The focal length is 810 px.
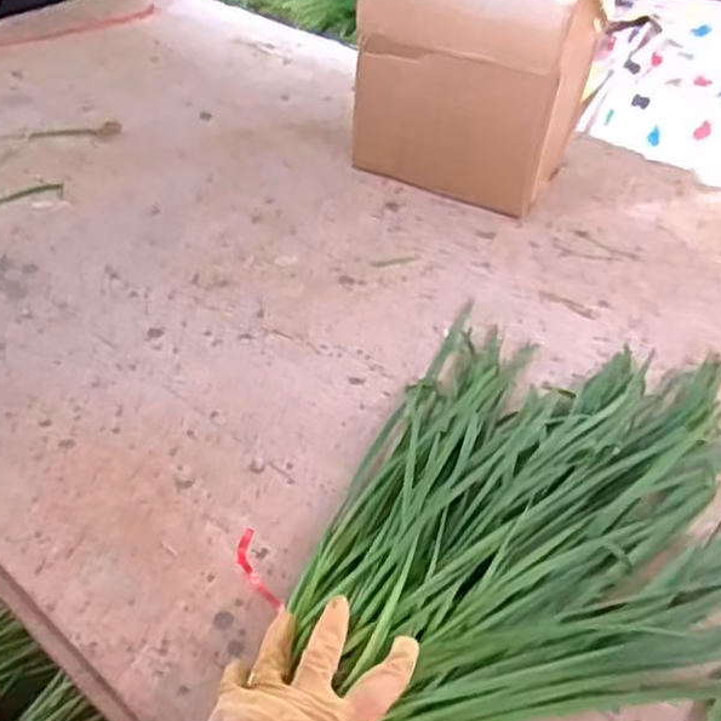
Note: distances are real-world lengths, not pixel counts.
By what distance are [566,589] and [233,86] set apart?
923 mm

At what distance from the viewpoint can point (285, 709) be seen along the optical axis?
419 mm

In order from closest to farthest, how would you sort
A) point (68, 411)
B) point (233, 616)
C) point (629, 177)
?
point (233, 616), point (68, 411), point (629, 177)

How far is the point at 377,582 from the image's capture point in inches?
20.33

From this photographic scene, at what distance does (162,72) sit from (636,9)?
1081 millimetres

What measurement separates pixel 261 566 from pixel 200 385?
208mm

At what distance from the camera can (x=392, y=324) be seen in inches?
31.22

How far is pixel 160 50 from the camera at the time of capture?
4.261 feet

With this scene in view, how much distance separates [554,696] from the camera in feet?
1.62

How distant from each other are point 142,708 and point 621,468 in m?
0.39

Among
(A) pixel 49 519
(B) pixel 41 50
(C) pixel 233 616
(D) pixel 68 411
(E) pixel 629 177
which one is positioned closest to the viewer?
(C) pixel 233 616

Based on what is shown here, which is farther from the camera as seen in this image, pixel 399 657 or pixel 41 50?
pixel 41 50

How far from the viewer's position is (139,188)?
973 millimetres

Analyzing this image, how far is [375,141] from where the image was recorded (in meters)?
0.99

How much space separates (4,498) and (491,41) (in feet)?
2.13

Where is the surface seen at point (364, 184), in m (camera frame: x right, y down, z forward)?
(0.001, -0.207, 0.997)

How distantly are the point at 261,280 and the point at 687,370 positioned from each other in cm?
41.0

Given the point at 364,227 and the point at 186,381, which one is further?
the point at 364,227

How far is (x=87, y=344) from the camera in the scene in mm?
740

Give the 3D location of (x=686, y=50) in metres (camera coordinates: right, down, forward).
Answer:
(0.603, -0.575, 1.666)

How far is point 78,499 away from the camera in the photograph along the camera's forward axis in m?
0.60

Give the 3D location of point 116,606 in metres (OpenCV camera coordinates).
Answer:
(-0.167, 0.169, 0.528)

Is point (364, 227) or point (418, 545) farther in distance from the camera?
point (364, 227)
